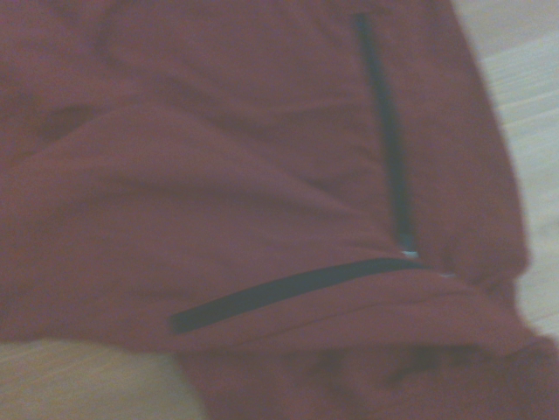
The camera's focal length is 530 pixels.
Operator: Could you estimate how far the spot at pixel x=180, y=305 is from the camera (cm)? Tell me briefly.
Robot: The camera is separated from the spot at pixel x=180, y=305 by 22.5 cm.
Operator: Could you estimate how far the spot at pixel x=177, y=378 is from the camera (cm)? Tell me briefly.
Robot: The camera is separated from the spot at pixel x=177, y=378 by 24.7 cm.
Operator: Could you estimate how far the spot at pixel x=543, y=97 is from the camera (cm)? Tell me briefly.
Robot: The camera is separated from the spot at pixel x=543, y=97 by 25.2 cm.
